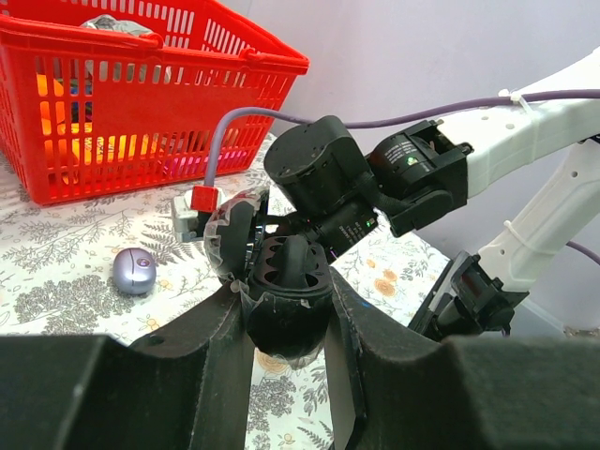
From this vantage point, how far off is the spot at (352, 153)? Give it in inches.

It's roughly 10.9 in from the lens.

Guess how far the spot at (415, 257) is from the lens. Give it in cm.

Roughly 73.1 cm from the viewpoint.

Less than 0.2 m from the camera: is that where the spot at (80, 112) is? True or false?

false

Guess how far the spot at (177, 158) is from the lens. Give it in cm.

The depth is 58.7 cm.

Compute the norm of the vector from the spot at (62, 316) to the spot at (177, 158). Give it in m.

It's about 0.294 m.

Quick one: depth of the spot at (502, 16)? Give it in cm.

Close to 63.0 cm.

